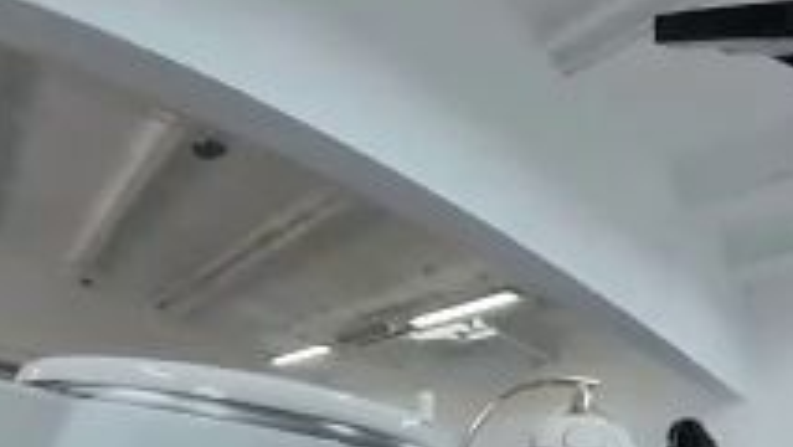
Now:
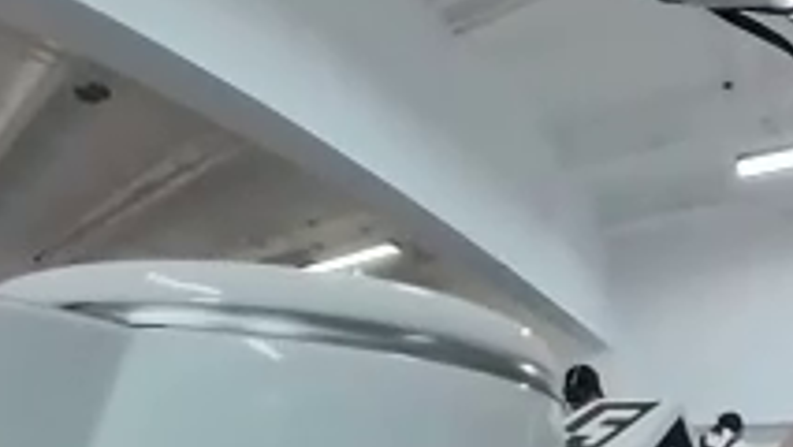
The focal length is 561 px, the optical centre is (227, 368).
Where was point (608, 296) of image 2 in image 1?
[739, 341]
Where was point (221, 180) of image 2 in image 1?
[337, 230]
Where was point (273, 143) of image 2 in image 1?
[381, 195]
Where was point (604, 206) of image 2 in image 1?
[732, 246]
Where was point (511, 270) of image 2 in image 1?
[632, 316]
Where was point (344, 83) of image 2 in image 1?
[450, 132]
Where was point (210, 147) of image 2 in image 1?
[325, 197]
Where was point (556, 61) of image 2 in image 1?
[671, 96]
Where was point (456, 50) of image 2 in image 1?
[566, 91]
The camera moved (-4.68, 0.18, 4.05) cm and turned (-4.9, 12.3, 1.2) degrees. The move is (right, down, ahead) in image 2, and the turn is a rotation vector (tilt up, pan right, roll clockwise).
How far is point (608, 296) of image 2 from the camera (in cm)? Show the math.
Same point in image 1: (739, 341)
Lens distortion: too large to triangulate
Depth by eye: about 420.1 cm
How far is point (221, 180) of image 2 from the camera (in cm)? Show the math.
Same point in image 1: (337, 230)
Lens distortion: small
Without the rotation = (337, 230) rotated by (4.9, -12.3, -1.2) degrees = (213, 180)
Parallax in x = 213 - 221 = -8 px, too small to triangulate
Depth by eye: about 485.4 cm
